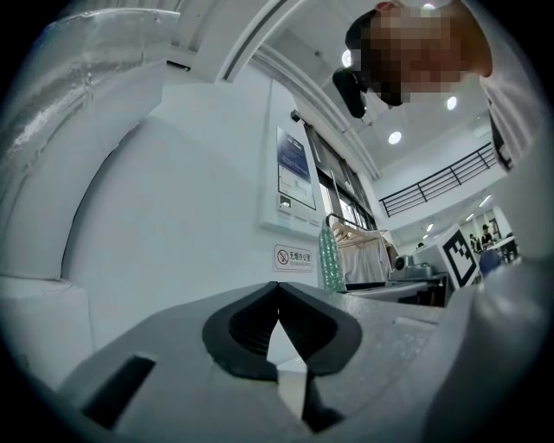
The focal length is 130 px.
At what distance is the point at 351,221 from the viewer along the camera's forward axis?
2.288 metres

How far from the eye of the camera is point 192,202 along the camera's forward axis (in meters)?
0.395

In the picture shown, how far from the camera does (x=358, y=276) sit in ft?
2.925

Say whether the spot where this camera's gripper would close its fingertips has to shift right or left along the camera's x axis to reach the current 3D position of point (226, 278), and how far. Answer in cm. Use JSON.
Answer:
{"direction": "left", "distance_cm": 17.1}

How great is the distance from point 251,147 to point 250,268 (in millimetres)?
632

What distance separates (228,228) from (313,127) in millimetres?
3775

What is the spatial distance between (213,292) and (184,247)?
0.161m

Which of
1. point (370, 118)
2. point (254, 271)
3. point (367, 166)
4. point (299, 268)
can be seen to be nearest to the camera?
point (254, 271)

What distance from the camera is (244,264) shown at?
1.450 ft

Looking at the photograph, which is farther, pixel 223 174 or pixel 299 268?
pixel 299 268

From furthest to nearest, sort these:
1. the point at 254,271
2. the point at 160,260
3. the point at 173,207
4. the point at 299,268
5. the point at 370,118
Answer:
the point at 370,118 > the point at 299,268 > the point at 254,271 > the point at 173,207 > the point at 160,260

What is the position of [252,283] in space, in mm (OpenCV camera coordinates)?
(-87, 228, 431)

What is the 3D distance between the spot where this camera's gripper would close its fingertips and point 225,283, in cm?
35.2

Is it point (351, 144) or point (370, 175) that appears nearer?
point (351, 144)

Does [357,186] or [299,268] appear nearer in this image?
[299,268]

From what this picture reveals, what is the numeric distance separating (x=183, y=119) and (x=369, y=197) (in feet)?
17.602

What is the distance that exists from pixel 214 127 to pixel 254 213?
504 millimetres

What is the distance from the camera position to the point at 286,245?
59.7cm

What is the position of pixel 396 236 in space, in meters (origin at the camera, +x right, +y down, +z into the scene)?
(4.670, 0.683, 4.024)

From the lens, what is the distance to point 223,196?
1.576 ft

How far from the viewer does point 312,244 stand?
2.384 ft

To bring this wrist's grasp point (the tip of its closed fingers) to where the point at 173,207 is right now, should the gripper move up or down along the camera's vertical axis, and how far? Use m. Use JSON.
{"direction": "up", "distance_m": 0.091}

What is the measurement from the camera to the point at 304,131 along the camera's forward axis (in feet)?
4.364

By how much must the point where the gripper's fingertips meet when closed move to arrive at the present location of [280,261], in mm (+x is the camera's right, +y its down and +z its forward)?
(8, 130, 434)

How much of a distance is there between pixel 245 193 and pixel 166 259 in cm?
38.3

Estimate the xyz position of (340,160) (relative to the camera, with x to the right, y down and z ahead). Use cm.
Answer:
(215.3, -199.4, 396.0)

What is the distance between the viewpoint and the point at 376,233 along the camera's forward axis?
2.765ft
